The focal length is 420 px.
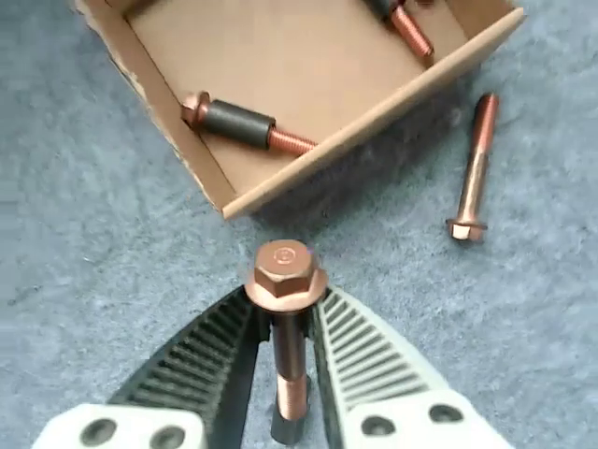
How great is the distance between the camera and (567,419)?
22.3cm

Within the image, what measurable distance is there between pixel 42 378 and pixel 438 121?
275mm

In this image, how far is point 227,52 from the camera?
231 millimetres

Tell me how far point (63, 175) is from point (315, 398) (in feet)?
0.64

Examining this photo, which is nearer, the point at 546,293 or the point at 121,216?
the point at 546,293

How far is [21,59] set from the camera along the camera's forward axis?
0.813ft

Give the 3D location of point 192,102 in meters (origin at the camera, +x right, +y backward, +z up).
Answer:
(-0.054, -0.216, 0.062)

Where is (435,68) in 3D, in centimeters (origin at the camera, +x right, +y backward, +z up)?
(5.6, -17.4, 6.3)

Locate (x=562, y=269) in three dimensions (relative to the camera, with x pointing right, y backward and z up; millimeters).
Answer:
(137, -220, -24)

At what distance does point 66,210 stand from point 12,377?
0.363ft

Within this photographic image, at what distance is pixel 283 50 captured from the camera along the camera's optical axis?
228 mm

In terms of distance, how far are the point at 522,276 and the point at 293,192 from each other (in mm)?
129

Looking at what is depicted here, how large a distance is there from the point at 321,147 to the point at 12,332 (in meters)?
0.22

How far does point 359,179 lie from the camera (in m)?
0.23

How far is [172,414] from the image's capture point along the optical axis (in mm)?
72

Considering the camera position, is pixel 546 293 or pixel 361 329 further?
pixel 546 293

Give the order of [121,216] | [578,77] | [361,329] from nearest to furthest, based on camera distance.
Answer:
1. [361,329]
2. [578,77]
3. [121,216]

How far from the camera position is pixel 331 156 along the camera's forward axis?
0.20 m

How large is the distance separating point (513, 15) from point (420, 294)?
13.7 centimetres

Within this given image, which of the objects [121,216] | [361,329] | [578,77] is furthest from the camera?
[121,216]

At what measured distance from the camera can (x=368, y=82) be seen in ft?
0.74

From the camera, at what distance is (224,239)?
0.24 m

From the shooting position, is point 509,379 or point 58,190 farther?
point 58,190
